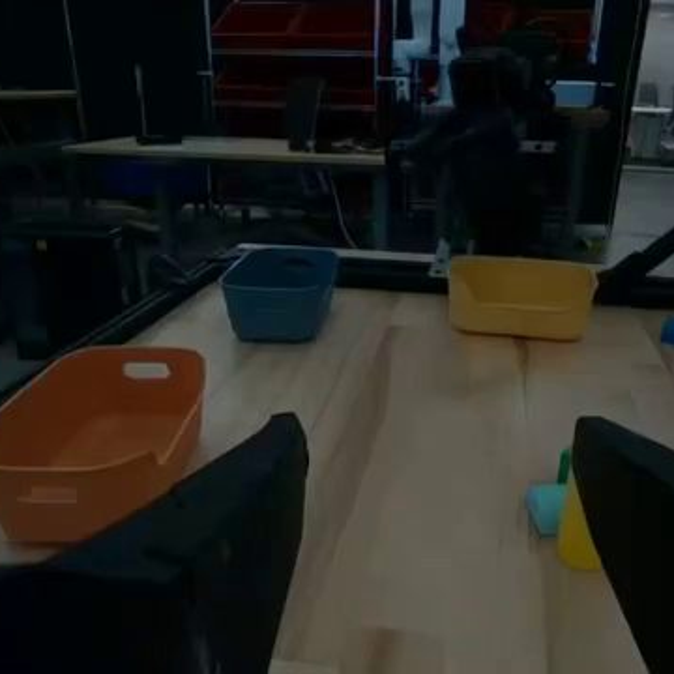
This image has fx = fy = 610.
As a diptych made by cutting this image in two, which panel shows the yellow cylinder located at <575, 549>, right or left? right
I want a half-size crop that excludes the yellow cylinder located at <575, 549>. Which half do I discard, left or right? right
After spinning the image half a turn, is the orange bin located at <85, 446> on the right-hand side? yes
